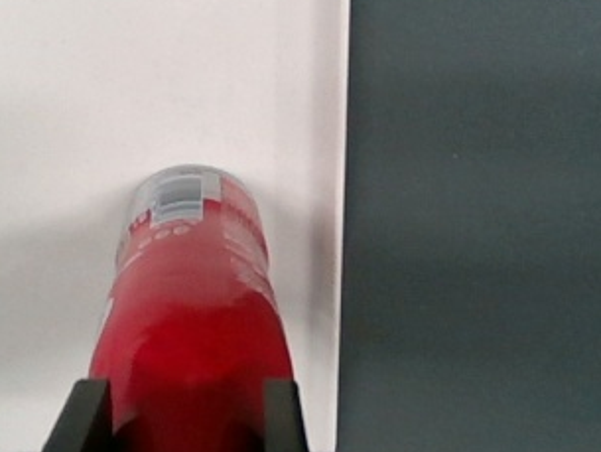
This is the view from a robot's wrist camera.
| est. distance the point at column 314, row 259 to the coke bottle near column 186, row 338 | 134 millimeters. |
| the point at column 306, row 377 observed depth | 318 millimeters. |
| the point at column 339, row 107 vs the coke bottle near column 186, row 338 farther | The point at column 339, row 107. |
